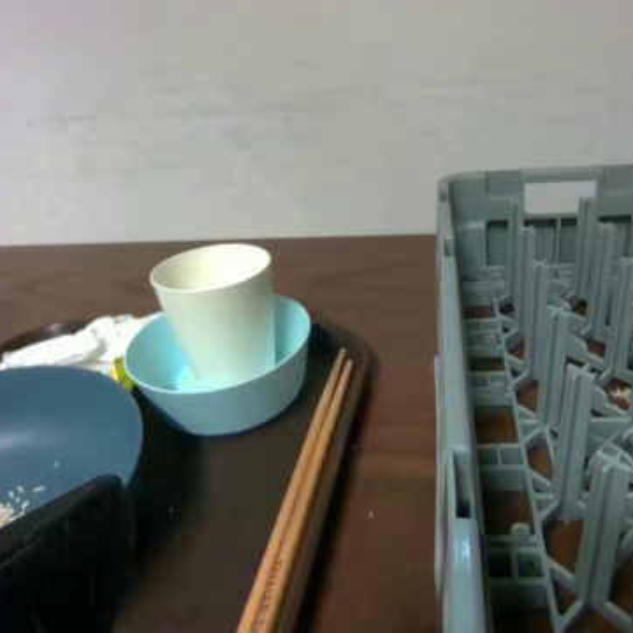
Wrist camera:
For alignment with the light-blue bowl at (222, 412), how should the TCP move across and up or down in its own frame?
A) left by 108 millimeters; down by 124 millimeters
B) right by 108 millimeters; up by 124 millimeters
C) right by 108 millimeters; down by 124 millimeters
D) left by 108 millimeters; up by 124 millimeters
A)
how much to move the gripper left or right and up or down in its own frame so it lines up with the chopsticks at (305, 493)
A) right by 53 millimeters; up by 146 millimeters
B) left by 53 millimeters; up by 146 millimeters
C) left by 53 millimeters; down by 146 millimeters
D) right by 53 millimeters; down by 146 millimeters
C)
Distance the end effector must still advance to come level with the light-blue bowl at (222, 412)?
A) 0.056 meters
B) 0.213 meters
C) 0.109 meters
B)
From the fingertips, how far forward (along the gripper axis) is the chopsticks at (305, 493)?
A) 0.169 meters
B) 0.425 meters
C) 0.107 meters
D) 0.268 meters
A)
